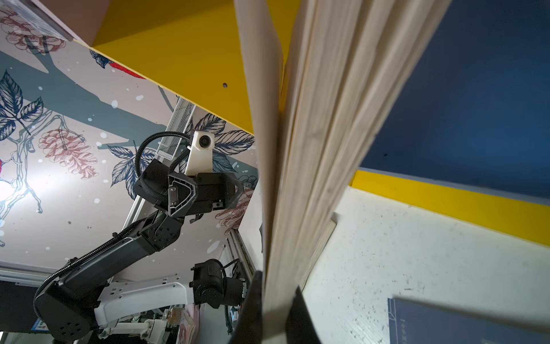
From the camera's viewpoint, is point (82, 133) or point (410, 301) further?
point (82, 133)

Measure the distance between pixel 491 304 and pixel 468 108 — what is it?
0.591 feet

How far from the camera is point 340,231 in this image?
347 millimetres

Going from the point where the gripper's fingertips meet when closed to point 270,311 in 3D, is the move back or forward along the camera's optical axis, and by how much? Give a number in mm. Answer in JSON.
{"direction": "back", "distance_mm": 28}

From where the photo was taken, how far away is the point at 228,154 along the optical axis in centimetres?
79.9

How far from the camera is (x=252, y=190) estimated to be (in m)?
0.858

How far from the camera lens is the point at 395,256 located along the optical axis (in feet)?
0.844

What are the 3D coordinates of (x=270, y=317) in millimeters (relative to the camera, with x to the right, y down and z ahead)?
(-1, 48, 67)

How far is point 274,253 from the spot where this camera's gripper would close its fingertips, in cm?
4.1

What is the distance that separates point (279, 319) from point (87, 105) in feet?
2.776

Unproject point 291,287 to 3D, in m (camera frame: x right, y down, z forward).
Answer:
(0.006, 0.038, 0.067)

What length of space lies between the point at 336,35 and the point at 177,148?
28.63 inches

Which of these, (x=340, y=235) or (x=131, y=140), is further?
(x=131, y=140)

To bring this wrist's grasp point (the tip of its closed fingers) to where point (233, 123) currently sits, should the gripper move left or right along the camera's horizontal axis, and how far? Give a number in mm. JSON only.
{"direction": "left", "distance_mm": 53}

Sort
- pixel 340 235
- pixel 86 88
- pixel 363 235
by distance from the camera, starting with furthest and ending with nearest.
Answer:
pixel 86 88, pixel 340 235, pixel 363 235

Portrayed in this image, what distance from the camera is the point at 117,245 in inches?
15.58

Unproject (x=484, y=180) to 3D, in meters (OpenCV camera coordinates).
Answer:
(0.112, 0.006, 0.103)

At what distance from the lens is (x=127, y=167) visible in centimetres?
67.8

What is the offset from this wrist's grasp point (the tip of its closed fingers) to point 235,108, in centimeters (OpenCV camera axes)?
(-5.0, -12.5, 15.9)

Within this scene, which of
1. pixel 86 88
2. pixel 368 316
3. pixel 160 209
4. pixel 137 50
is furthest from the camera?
pixel 86 88

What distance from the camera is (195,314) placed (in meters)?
0.776

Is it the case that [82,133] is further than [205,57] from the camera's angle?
Yes

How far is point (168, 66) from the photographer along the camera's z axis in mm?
219

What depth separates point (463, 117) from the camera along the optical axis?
0.121 m

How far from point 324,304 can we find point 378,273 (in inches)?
4.39

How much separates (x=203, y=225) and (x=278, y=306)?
81.1 cm

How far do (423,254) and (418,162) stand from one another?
0.162 m
